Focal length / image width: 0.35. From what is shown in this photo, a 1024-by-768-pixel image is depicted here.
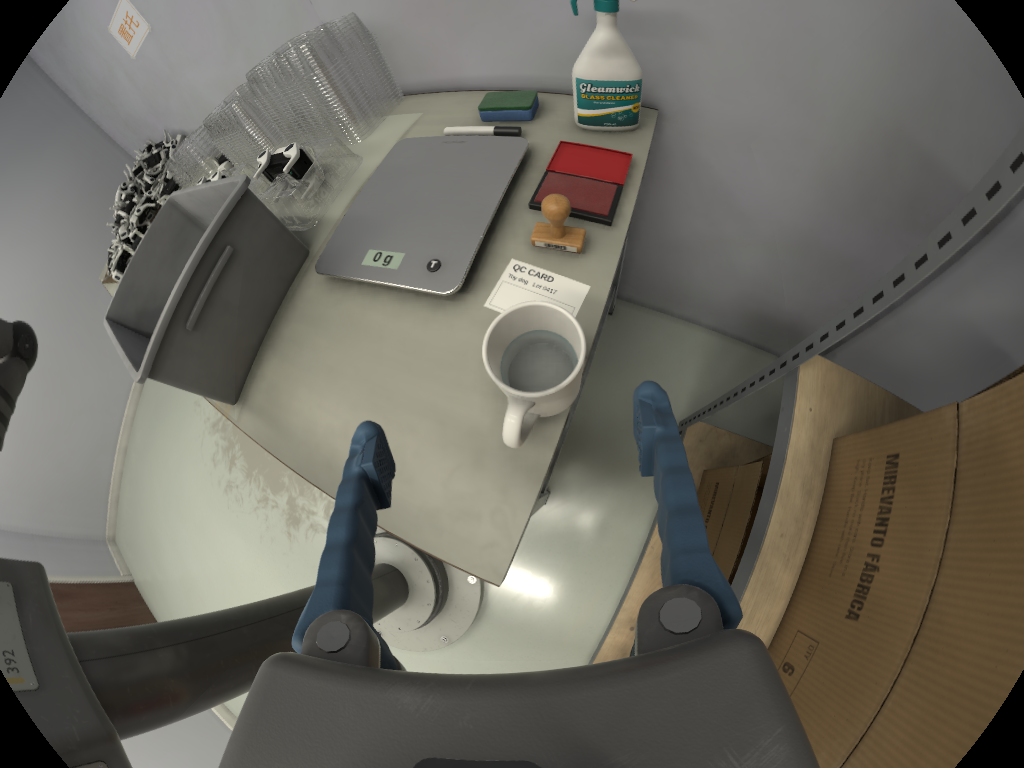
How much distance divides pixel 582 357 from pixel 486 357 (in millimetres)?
73

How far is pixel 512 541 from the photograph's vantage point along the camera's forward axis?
31.9cm

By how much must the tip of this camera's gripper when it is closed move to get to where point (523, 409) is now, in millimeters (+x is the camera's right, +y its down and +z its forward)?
(10, -4, 91)

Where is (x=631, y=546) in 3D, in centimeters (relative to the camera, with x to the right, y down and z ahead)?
(36.2, 49.2, 95.1)

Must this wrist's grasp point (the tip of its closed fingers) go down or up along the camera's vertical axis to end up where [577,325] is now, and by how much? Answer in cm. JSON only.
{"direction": "up", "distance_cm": 6.8}

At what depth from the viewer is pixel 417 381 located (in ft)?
1.249

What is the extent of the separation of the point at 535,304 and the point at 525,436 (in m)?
0.113

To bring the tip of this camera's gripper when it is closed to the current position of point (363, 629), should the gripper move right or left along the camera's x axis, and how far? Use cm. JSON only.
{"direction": "left", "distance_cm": 3.2}

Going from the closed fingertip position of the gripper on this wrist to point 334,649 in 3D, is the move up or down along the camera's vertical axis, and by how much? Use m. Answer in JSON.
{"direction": "down", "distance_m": 0.036}

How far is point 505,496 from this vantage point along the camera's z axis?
0.332m

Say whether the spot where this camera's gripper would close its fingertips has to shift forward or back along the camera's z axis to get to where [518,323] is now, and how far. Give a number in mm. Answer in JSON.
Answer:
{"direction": "forward", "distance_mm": 127}

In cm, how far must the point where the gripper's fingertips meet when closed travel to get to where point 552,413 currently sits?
16.0

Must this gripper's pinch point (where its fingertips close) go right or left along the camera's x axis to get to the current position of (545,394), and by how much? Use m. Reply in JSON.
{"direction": "right", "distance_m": 0.026}

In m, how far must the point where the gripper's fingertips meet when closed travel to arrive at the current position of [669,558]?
0.109

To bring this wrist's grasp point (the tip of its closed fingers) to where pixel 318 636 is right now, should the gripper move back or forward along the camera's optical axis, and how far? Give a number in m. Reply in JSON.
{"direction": "back", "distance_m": 0.117}

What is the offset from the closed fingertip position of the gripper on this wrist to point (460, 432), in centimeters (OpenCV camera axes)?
(-5.1, 2.7, 18.2)

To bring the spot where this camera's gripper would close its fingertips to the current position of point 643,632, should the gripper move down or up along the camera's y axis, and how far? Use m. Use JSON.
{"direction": "down", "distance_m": 0.026}

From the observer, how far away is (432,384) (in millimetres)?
377

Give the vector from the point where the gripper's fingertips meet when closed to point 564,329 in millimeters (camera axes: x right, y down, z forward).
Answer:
(47, -69, 123)

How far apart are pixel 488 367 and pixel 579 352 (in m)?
0.076
